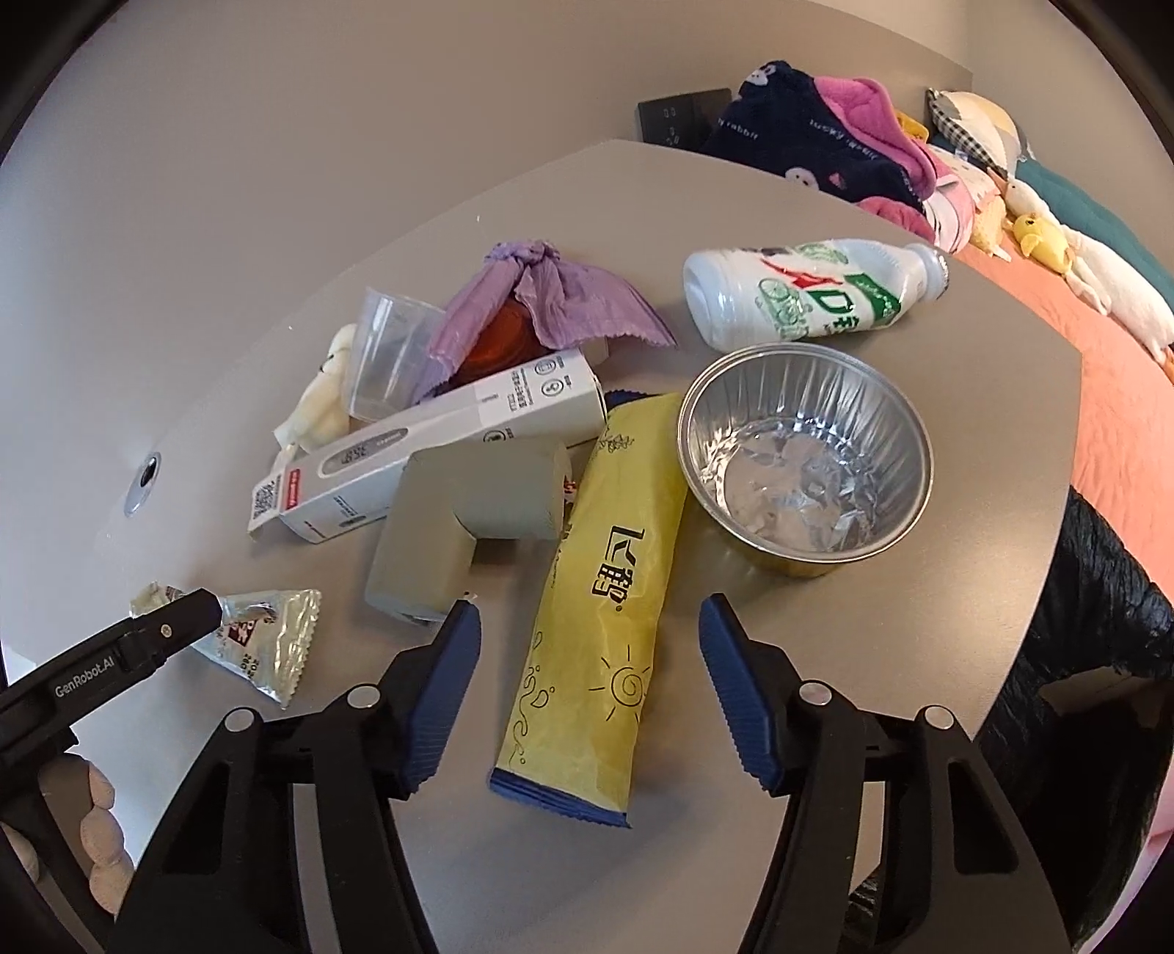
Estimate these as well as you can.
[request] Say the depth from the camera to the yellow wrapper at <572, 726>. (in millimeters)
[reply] About 109 millimeters.
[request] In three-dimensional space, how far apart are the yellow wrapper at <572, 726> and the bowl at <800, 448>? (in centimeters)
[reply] 12.6 centimeters
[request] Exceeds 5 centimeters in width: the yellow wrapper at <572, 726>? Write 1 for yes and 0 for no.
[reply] 0
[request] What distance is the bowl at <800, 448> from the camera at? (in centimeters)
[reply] The depth is 15.7 centimeters.
